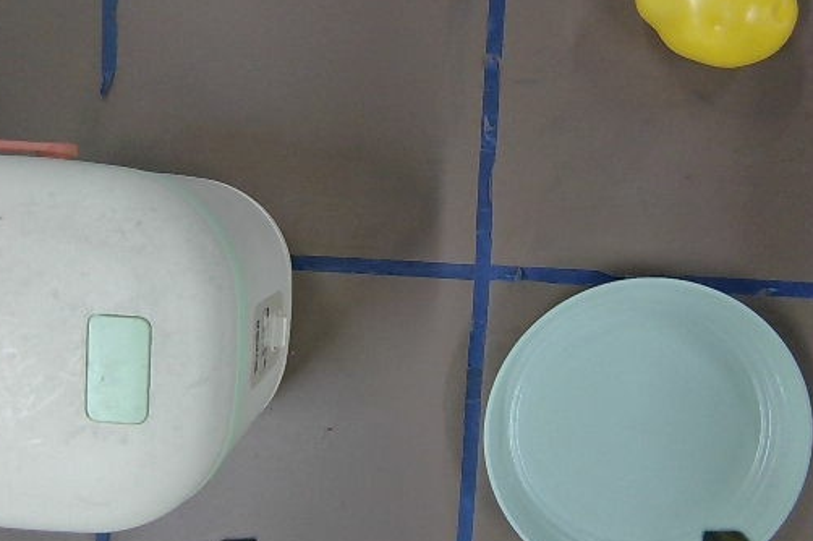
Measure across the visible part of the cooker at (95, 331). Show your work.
Actual size ≈ 16.0 cm
Endpoints: (95, 164), (95, 532)
Size in pixels = 532 - 164 = 368 px
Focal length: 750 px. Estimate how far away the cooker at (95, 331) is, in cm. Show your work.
Distance = focal length × actual size / size in pixels = 750 × 16.0 / 368 = 32.6 cm
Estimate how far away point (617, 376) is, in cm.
48.2
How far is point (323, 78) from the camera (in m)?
0.478
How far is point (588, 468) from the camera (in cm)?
48.9
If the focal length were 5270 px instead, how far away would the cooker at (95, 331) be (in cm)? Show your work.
Distance = focal length × actual size / size in pixels = 5270 × 16.0 / 368 = 229.1 cm
